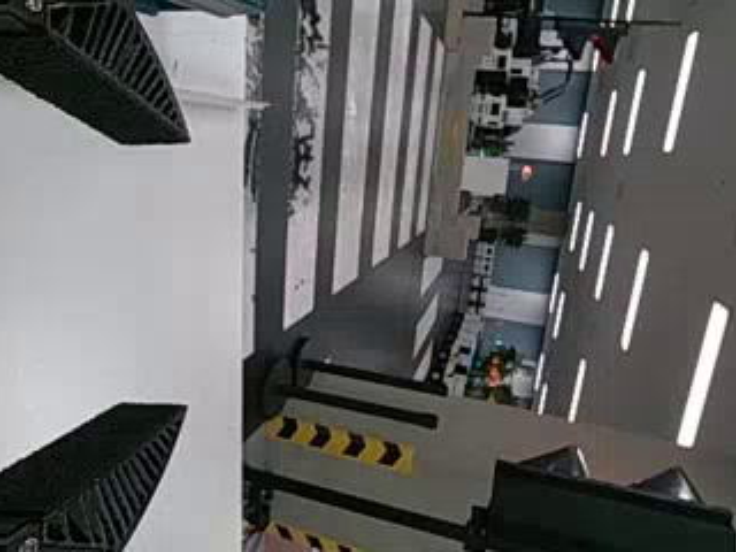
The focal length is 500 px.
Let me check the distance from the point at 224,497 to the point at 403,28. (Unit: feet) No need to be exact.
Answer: 13
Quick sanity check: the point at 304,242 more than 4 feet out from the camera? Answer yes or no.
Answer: yes
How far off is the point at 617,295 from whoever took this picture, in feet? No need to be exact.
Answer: 23
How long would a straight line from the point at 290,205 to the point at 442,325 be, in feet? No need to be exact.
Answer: 27
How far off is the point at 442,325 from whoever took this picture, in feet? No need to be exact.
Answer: 34
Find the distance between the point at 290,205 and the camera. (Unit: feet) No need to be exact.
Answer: 8
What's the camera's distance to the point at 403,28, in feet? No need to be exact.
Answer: 13
